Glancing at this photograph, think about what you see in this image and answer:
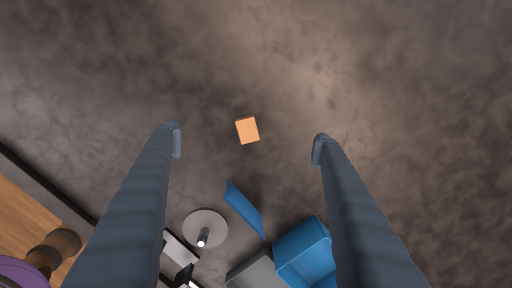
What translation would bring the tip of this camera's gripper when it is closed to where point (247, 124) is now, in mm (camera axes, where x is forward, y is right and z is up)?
(102, -5, 36)

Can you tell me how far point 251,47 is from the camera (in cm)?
40.5

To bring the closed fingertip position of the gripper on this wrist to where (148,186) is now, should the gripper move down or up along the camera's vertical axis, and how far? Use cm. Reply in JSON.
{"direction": "down", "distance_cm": 2.6}

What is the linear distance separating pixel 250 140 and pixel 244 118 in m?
0.05

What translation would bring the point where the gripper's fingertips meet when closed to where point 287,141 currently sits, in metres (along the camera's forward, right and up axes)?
(0.154, 0.083, 0.003)

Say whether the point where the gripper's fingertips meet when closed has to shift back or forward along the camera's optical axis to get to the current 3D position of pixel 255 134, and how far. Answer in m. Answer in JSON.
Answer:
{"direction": "forward", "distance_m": 0.108}

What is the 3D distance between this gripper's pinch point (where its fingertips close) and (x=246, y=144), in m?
0.15

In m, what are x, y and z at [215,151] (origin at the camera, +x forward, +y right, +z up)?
(0.455, -0.091, -0.017)

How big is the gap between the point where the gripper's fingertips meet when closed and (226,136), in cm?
15.5

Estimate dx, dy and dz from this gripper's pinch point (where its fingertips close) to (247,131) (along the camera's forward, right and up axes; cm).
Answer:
(10.6, -0.6, 2.2)

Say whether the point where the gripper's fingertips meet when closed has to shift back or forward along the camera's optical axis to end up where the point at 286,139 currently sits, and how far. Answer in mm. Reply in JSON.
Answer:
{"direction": "forward", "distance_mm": 153}

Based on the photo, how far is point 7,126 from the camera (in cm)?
42.2

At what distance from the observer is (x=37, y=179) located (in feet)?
1.44

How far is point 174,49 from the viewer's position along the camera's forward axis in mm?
400

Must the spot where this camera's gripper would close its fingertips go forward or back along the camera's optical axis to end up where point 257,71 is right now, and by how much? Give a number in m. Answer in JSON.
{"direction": "forward", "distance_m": 0.114}

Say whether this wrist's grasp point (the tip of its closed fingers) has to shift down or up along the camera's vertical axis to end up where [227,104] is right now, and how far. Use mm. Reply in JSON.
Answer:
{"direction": "up", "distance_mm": 81}

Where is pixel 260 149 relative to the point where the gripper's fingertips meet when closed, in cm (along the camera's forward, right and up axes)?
(15.6, 2.2, -1.6)

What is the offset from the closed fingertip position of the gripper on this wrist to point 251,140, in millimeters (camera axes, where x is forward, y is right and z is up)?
(111, 2, 4)

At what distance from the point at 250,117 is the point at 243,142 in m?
0.05

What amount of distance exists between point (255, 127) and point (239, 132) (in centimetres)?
3.4
